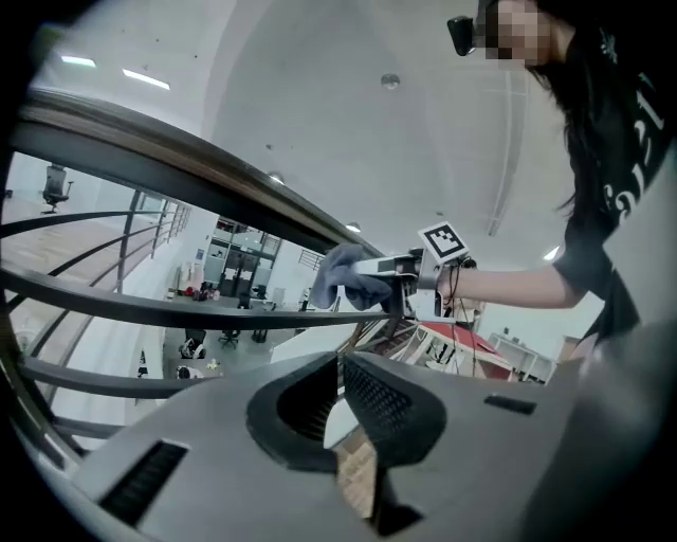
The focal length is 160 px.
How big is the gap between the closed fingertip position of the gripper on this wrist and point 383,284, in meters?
0.166

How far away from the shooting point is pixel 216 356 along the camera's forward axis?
378.8 cm

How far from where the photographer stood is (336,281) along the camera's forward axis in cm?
25.7

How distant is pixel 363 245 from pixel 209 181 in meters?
0.403

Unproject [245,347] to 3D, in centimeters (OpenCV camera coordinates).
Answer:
(-343.4, 270.6, 488.3)

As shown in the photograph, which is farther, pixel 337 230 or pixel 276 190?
pixel 337 230

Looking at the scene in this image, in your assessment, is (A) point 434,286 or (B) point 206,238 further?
(B) point 206,238

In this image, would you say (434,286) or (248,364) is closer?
(434,286)

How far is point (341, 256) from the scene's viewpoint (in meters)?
0.279

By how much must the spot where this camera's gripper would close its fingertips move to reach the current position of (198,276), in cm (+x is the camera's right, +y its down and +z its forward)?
(-688.2, 18.0, 600.4)

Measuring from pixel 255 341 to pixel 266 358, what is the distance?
1.028 meters

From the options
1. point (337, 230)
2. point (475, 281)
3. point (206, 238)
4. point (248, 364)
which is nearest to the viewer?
point (475, 281)

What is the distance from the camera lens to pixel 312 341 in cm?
293.0

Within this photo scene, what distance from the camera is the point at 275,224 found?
283 mm

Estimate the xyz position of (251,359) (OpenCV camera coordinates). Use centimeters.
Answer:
(-301.0, 289.5, 448.1)

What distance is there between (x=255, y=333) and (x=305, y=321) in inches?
267.46

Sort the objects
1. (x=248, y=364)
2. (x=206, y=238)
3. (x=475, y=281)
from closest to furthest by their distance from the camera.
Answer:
(x=475, y=281), (x=248, y=364), (x=206, y=238)

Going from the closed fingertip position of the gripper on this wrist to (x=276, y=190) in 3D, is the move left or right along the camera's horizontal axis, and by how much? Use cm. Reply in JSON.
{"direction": "left", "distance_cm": 12.2}

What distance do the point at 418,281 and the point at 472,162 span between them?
4.018m

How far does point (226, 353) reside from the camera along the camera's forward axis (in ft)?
13.687

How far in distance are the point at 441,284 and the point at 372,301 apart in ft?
0.396

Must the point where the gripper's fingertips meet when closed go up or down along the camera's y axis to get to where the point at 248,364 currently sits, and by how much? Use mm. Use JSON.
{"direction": "down", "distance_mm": 2866}

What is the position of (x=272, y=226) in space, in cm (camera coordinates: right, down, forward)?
(-13.2, -8.7, 28.1)

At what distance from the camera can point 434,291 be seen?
22.7 centimetres

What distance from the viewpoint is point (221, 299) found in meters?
7.301

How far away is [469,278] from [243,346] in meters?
6.551

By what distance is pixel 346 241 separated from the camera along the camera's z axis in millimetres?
419
